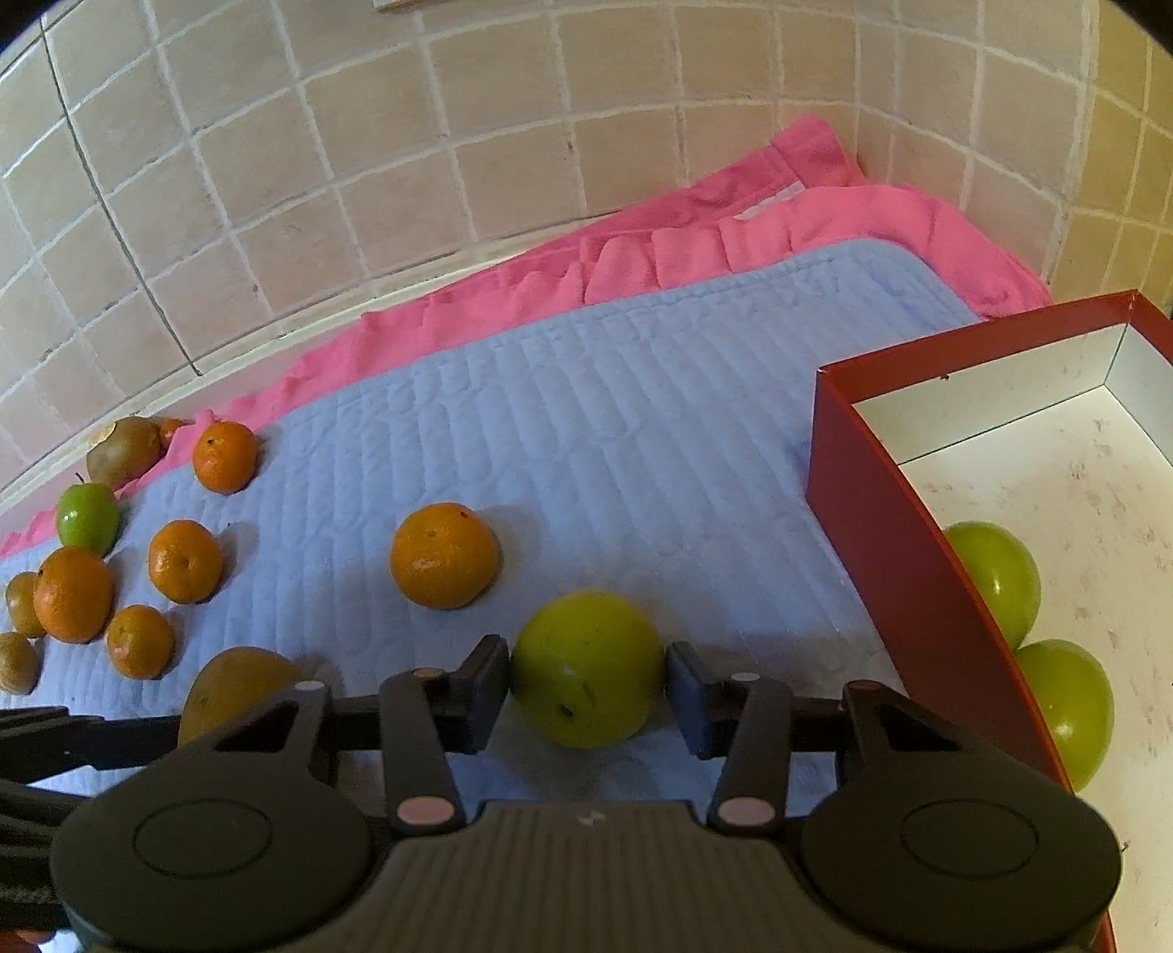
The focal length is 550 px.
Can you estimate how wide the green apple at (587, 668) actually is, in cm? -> 3.8 cm
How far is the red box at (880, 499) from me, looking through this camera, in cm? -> 14.9 cm
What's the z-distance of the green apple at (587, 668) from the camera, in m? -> 0.127 m
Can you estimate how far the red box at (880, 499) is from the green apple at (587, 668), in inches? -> 3.9 in
